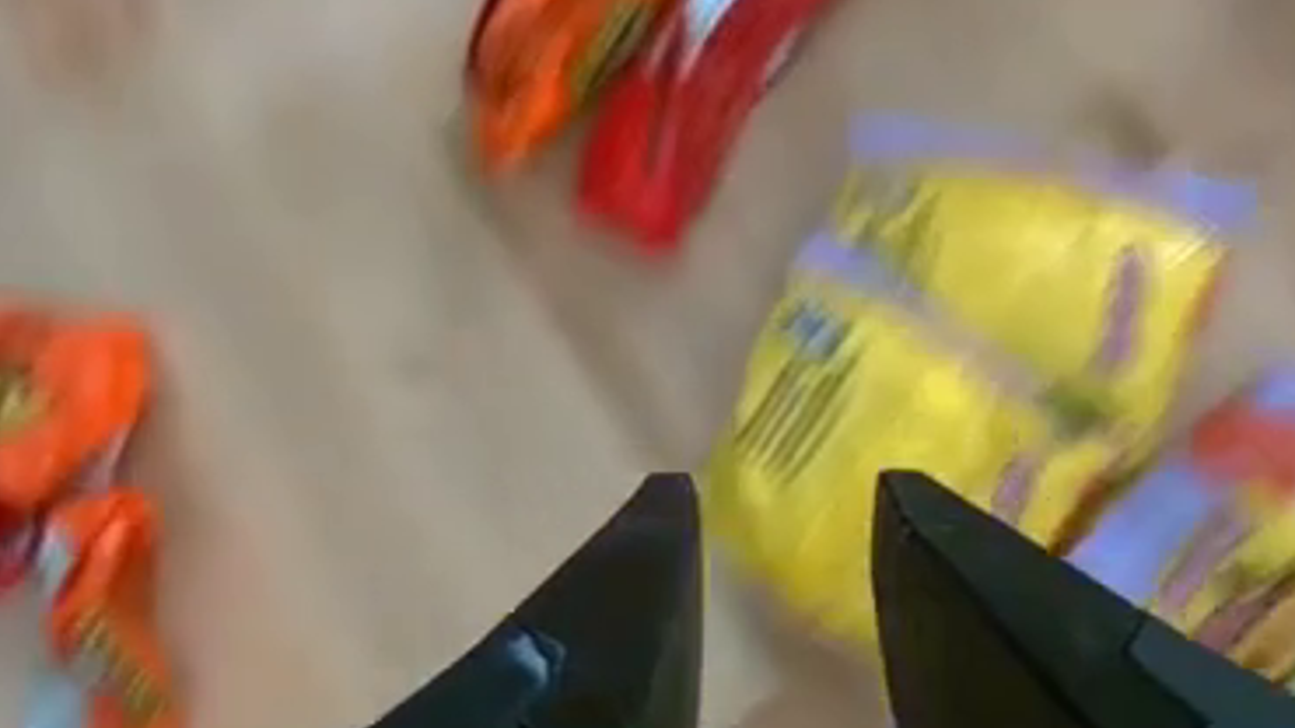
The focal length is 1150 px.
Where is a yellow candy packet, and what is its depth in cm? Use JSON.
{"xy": [1055, 246], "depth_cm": 22.3}
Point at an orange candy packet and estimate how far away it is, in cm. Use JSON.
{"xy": [5, 383], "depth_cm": 27.0}
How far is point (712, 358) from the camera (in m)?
0.25
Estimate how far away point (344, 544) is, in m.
0.26
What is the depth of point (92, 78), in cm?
30.6
